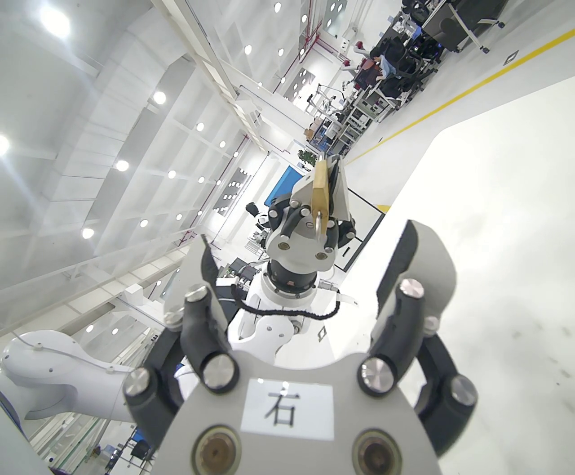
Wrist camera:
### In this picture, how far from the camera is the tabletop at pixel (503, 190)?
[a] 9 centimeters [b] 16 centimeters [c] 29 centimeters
[c] 29 centimeters

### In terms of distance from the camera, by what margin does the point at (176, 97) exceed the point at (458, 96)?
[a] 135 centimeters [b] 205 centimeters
[b] 205 centimeters

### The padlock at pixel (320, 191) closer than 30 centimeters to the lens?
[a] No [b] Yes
[b] Yes

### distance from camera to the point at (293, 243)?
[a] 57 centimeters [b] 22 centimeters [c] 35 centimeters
[b] 22 centimeters

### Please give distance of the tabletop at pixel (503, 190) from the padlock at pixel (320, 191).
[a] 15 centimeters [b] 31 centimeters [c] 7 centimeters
[b] 31 centimeters

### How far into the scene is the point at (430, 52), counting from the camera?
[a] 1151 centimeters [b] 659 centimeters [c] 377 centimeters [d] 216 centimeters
[c] 377 centimeters

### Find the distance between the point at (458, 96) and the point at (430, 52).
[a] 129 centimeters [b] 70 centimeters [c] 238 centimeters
[c] 238 centimeters

